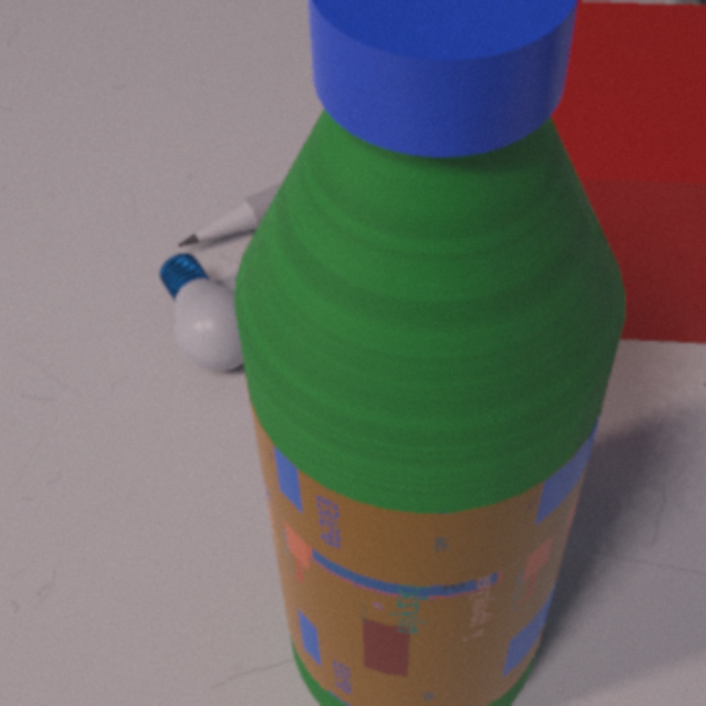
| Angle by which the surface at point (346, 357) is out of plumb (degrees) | 25 |
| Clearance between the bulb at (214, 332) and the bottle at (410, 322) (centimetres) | 5.4 |
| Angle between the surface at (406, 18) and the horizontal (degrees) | 0 |
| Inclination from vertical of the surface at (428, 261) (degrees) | 25 |
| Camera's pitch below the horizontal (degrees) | 52 |
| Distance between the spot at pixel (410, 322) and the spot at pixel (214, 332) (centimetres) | 15.5 |
